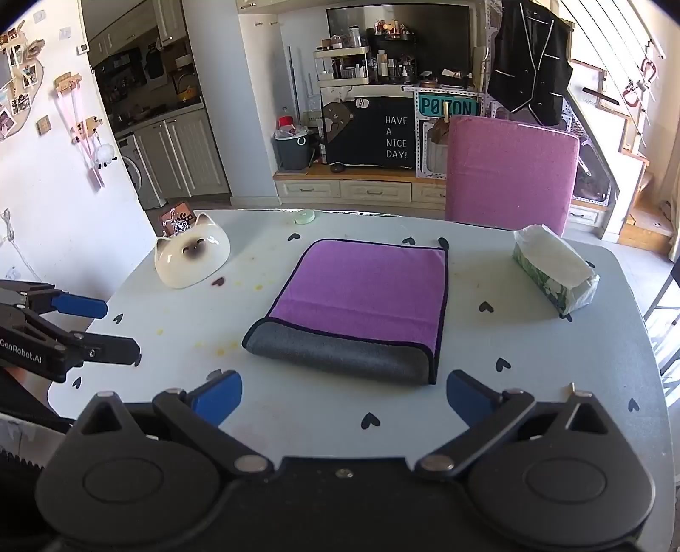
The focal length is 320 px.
Looking at the spot at (613, 251) and the spot at (106, 252), what sits nearer the lens is the spot at (106, 252).
The spot at (267, 180) lies at a distance from the spot at (245, 183) of about twenty-one centimetres.
As the crow flies, the spot at (607, 404) to the spot at (613, 251) is two hundred three centimetres.
By my estimate, the spot at (245, 104) is one hundred seventy-eight centimetres from the camera.
Along the camera's viewing axis, the spot at (293, 162) is two hundred fourteen centimetres out.
The range from the camera to the spot at (267, 180) is two hundred twenty-two centimetres.
